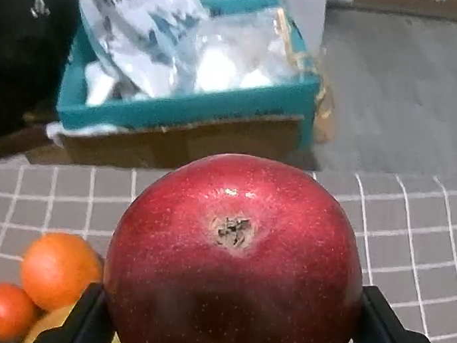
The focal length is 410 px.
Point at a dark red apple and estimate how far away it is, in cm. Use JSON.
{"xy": [233, 266], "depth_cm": 8.3}
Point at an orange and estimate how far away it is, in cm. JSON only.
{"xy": [59, 266], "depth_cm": 26.7}
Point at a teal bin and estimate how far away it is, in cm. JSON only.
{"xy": [295, 98], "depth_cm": 52.5}
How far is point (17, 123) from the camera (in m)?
0.87
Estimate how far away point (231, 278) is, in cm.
8.2
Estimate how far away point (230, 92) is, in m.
0.51
